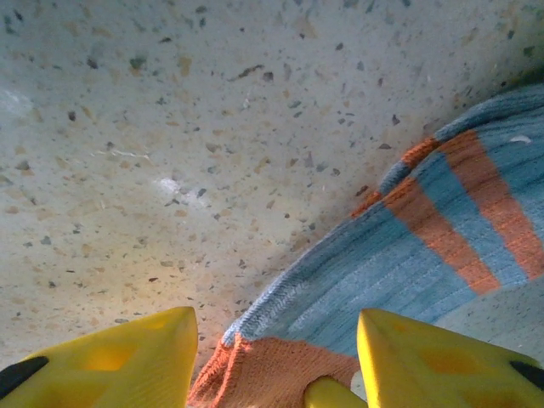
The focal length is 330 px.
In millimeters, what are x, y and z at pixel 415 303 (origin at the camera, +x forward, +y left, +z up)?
(123, -54, -37)

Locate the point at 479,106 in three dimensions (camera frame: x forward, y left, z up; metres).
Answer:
(0.087, -0.055, 0.026)

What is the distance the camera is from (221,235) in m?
0.091

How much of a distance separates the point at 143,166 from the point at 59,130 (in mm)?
17

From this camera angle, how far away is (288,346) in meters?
0.118

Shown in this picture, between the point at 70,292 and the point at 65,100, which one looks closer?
the point at 65,100

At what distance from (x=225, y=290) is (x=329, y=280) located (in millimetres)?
33

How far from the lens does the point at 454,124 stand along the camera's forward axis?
0.088 m

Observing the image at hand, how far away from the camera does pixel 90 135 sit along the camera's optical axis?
66 millimetres

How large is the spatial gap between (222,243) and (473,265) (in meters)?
0.089

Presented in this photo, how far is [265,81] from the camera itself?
6.9 cm

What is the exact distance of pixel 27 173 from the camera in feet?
0.218

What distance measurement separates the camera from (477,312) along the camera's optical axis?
0.175 metres

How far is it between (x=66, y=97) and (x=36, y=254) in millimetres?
41

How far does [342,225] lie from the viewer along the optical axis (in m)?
0.099

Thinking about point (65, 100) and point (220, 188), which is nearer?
point (65, 100)

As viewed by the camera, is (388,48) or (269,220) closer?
(388,48)
